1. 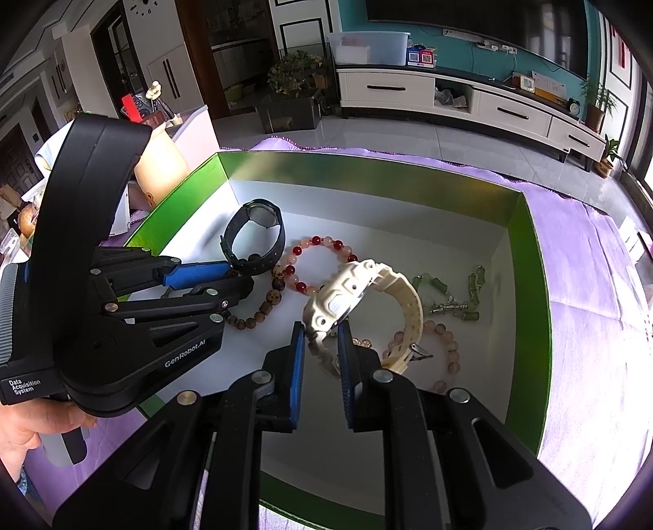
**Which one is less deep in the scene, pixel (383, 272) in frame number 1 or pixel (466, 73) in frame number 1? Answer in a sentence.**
Of pixel (466, 73) in frame number 1 and pixel (383, 272) in frame number 1, the one nearer the lens is pixel (383, 272) in frame number 1.

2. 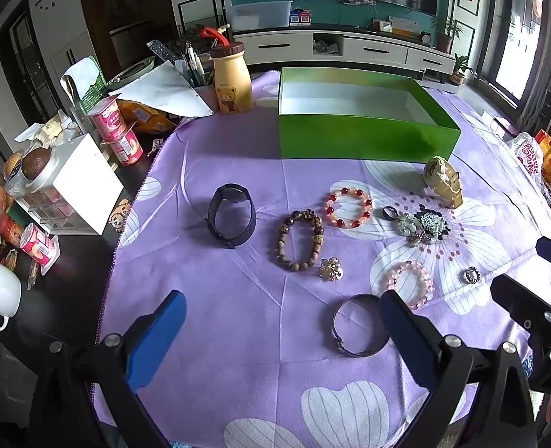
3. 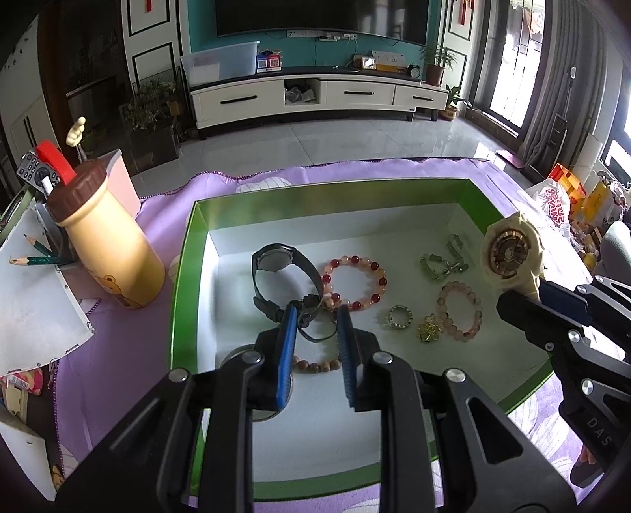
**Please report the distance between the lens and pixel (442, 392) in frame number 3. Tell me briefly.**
The depth of pixel (442, 392) in frame number 3 is 63 mm.

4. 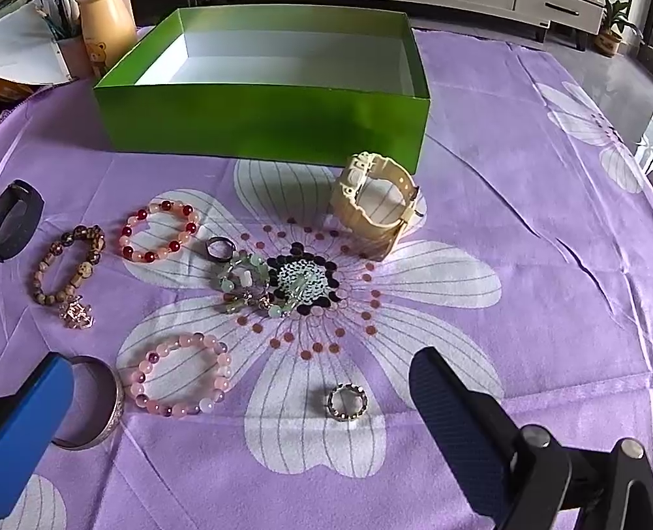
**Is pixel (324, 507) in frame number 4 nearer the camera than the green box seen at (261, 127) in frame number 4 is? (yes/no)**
Yes

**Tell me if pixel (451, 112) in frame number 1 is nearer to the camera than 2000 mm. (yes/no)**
Yes

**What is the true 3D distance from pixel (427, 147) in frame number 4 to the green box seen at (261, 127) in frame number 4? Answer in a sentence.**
The real-world distance between pixel (427, 147) in frame number 4 and the green box seen at (261, 127) in frame number 4 is approximately 153 mm.

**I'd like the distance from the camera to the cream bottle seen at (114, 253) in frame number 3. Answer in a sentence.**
The distance between the lens and the cream bottle seen at (114, 253) in frame number 3 is 148 mm.

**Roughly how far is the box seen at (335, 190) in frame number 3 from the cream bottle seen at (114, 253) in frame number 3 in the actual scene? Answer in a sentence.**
The real-world distance between the box seen at (335, 190) in frame number 3 and the cream bottle seen at (114, 253) in frame number 3 is approximately 196 mm.

